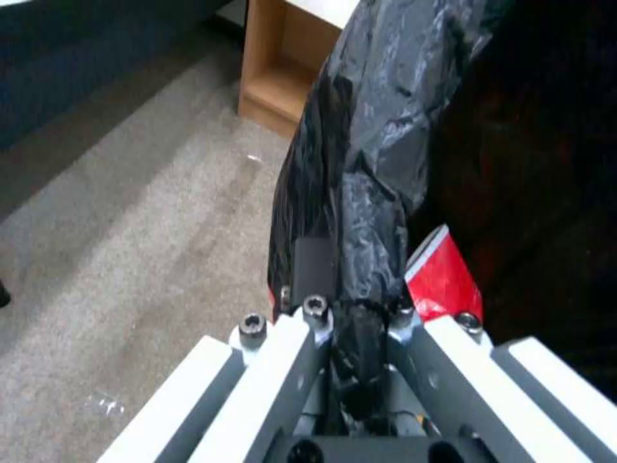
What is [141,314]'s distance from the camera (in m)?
0.526

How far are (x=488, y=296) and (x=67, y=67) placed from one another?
56.2 cm

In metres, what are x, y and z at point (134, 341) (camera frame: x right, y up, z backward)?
(-0.276, -0.133, -0.499)

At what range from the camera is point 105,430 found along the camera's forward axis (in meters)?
0.422

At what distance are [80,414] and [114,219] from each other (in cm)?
29.1

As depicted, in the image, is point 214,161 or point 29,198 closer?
point 29,198

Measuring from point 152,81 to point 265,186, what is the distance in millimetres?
436

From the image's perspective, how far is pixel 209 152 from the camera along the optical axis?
31.78 inches

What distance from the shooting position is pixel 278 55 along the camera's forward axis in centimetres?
107.4

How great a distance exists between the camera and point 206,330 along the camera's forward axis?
0.543 m

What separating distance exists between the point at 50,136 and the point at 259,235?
1.596ft

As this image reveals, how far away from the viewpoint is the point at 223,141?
33.41 inches

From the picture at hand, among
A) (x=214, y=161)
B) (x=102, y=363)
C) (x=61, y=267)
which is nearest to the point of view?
(x=102, y=363)

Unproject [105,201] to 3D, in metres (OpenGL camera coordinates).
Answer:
(-0.410, 0.044, -0.636)

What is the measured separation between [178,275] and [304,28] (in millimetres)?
771

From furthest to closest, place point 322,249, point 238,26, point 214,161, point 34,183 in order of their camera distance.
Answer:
1. point 238,26
2. point 214,161
3. point 34,183
4. point 322,249

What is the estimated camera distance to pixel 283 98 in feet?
3.032

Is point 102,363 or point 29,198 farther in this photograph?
point 29,198

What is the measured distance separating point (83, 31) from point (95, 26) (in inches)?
0.85

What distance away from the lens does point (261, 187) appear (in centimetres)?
78.5

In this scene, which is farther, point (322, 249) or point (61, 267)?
point (61, 267)

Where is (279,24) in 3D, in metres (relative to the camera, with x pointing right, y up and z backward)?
(-0.086, 0.489, -0.993)

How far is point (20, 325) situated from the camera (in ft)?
1.537
